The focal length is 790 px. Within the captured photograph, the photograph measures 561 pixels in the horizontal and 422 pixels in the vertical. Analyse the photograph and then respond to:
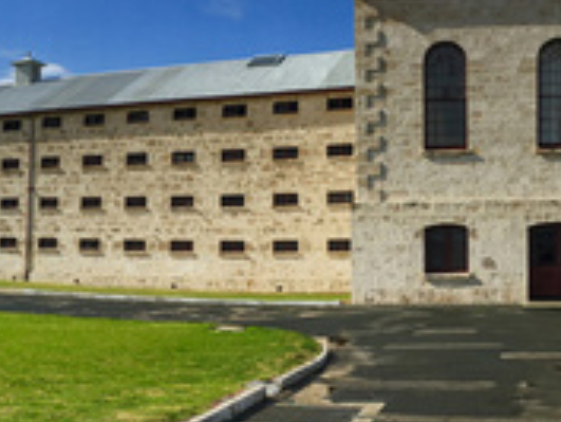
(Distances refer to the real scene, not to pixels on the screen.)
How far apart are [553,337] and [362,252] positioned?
9.07m

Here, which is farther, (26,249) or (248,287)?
(26,249)

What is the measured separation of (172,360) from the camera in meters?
13.0

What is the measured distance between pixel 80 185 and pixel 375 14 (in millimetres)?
18549

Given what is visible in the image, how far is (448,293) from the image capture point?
73.1 feet

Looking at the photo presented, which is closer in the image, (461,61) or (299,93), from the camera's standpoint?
(461,61)

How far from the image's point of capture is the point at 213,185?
34184mm

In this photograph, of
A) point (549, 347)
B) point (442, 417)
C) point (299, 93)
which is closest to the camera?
point (442, 417)

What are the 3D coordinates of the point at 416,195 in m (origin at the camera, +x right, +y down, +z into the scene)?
(4.10, -0.47, 23.02)

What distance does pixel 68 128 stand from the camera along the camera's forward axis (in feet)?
127

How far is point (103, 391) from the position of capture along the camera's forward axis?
1059 cm

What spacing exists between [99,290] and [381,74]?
15157mm

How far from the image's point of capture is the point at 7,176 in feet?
135

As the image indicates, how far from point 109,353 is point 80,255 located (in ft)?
80.6

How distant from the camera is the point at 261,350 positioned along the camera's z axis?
13.7 meters

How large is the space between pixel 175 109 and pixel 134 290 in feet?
25.3

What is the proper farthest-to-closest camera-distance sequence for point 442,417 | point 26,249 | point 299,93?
point 26,249
point 299,93
point 442,417

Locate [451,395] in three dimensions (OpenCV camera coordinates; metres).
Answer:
(2.24, 2.37, 10.06)

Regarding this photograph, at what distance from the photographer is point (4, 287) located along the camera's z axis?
3518 cm

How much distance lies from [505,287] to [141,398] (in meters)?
14.1

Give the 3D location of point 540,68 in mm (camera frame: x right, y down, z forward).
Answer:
(7587, -4203, 22069)

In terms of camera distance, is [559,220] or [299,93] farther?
[299,93]

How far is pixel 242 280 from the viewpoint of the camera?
33.1 m
